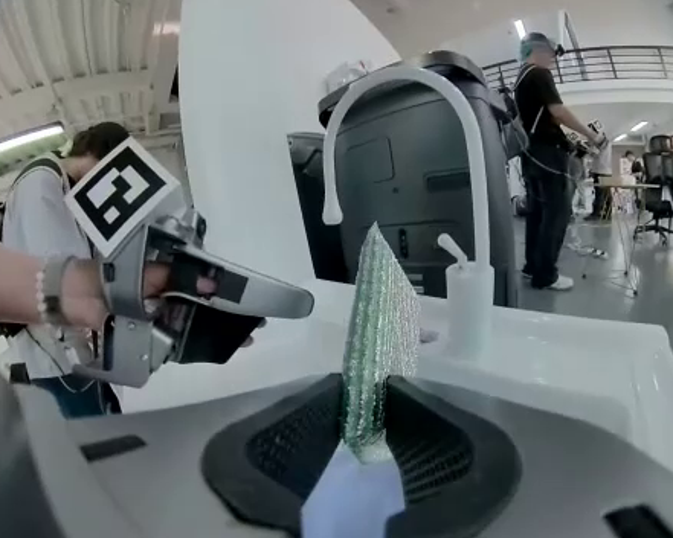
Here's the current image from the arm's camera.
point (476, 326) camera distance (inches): 9.2
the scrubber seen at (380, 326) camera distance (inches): 4.4
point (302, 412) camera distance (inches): 3.0
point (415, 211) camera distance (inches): 23.2
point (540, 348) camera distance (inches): 8.3
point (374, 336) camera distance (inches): 4.3
